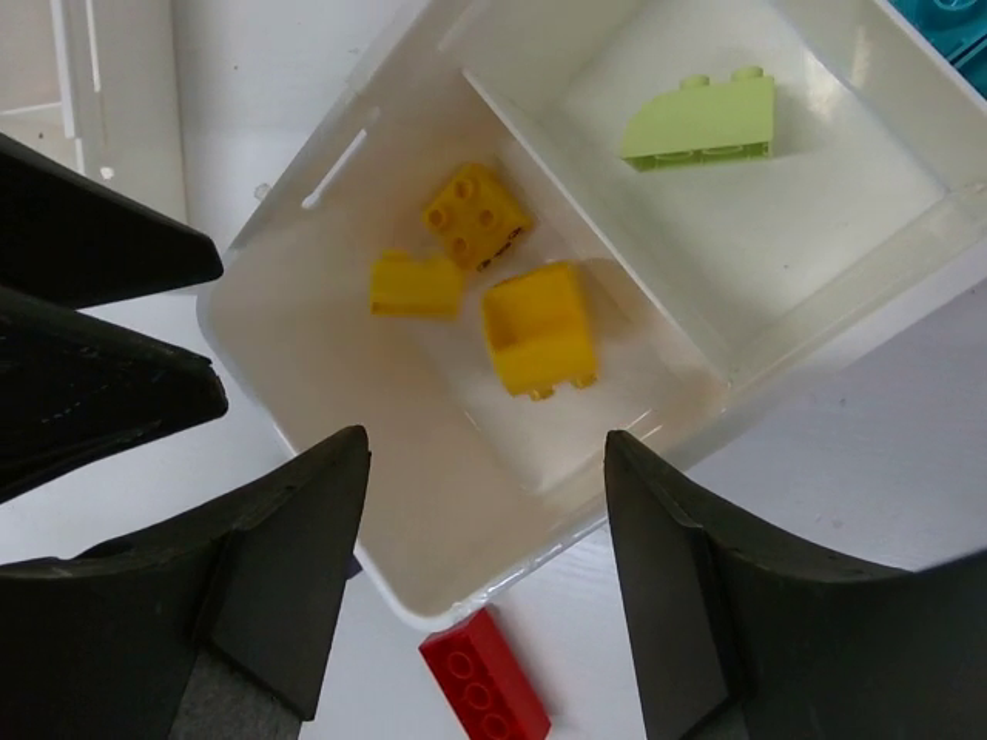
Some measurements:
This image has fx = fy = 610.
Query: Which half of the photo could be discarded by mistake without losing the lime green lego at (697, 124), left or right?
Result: left
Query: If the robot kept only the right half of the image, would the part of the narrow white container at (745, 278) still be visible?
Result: yes
